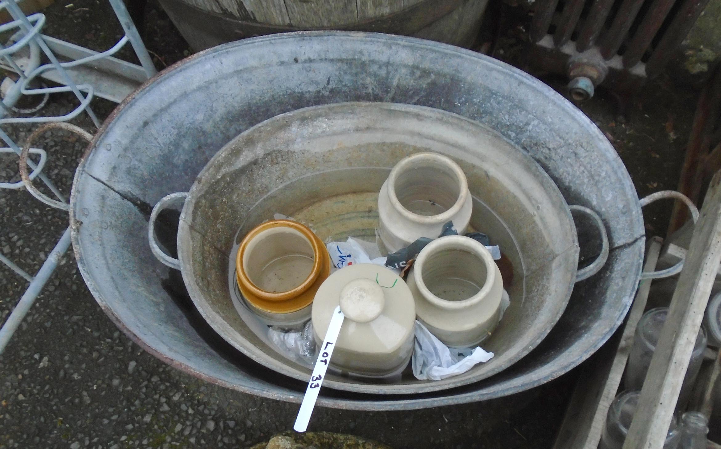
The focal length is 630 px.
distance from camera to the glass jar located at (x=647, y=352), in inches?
Roughly 37.0 inches
